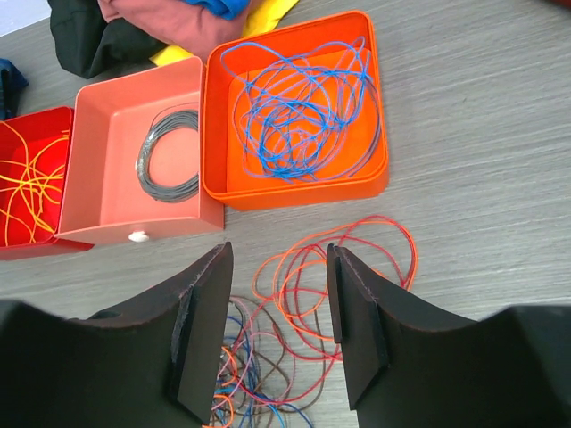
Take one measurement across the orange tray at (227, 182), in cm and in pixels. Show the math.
Physical size ≈ 19.3 cm
Edges: (279, 29), (299, 205)
Size in pixels = √((299 - 279)² + (205 - 29)²) = 177 px
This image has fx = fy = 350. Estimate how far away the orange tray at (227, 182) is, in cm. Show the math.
Distance from the camera = focal length × physical size / size in pixels = 350 × 19.3 / 177 = 38.2 cm
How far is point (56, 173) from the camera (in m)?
0.50
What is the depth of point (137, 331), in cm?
5.7
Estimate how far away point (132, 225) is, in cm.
36.2
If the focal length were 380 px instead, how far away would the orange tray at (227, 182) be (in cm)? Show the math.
Distance from the camera = focal length × physical size / size in pixels = 380 × 19.3 / 177 = 41.4 cm
